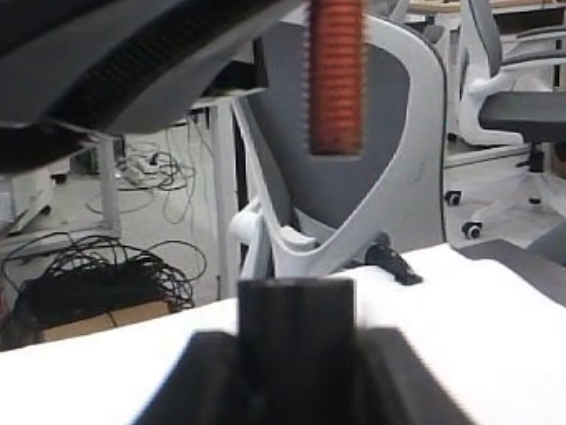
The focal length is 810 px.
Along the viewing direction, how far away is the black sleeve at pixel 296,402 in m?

0.11

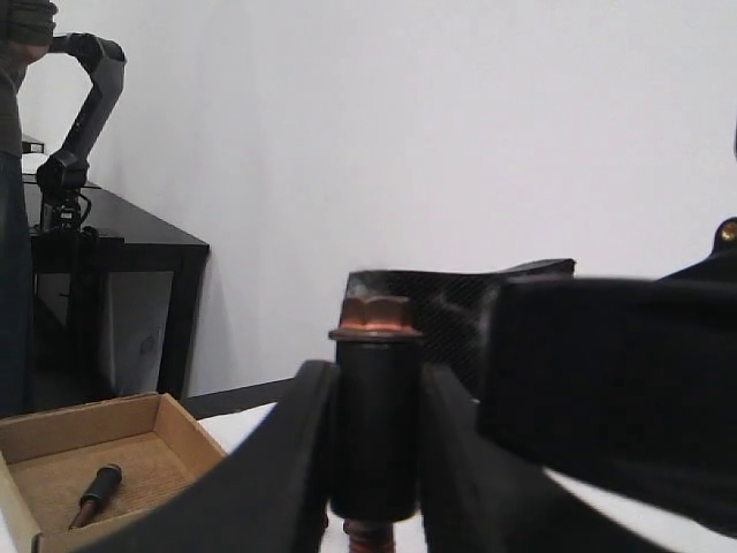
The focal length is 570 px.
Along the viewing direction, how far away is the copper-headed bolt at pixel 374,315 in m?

0.11

